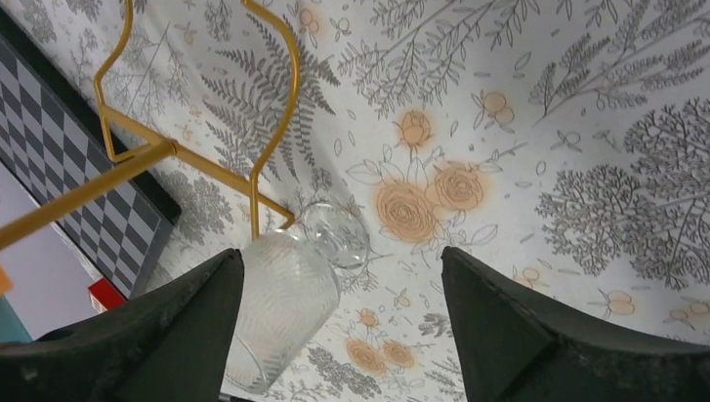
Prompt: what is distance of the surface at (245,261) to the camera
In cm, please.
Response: 23.5

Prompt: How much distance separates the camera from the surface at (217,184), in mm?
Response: 358

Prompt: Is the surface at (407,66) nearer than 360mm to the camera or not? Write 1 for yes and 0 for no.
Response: 1

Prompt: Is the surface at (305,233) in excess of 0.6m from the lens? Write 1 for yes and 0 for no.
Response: 0

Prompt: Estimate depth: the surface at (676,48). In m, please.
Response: 0.150

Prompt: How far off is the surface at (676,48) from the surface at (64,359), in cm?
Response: 19.4

